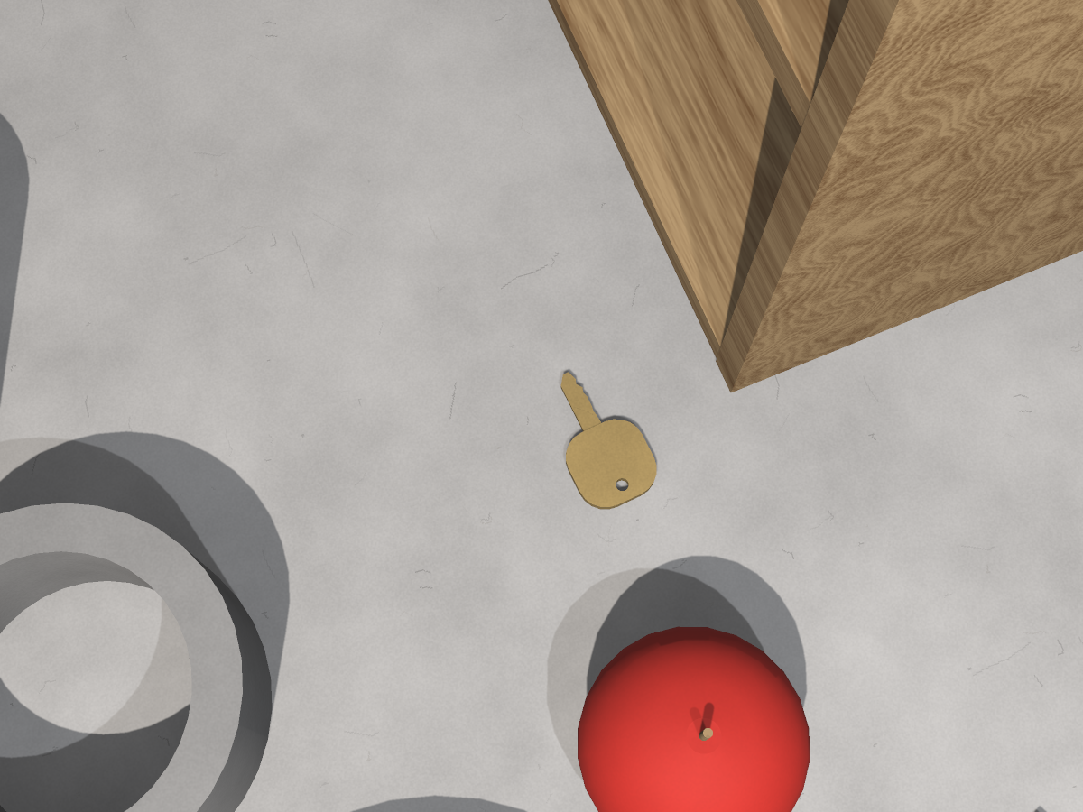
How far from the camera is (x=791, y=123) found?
499 mm

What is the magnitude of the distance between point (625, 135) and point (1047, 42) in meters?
0.203

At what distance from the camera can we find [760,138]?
1.632ft

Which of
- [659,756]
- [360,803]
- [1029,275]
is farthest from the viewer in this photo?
[1029,275]

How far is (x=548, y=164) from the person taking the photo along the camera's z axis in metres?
0.507

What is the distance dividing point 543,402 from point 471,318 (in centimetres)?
3.6

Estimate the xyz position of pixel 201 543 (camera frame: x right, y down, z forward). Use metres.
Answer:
(-0.103, 0.042, 0.472)

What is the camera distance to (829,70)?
0.996ft

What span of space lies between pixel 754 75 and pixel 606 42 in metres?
0.049

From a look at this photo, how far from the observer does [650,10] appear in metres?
0.510

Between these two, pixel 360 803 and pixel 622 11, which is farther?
pixel 622 11

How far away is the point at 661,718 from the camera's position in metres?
0.402

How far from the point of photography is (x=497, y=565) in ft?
1.543

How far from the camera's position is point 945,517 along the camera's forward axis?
0.475 metres

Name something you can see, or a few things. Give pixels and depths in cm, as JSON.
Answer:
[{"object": "key", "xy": [606, 454], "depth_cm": 47.7}]

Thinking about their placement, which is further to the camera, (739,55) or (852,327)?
(739,55)

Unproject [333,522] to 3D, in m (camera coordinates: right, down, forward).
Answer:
(-0.063, 0.036, 0.474)
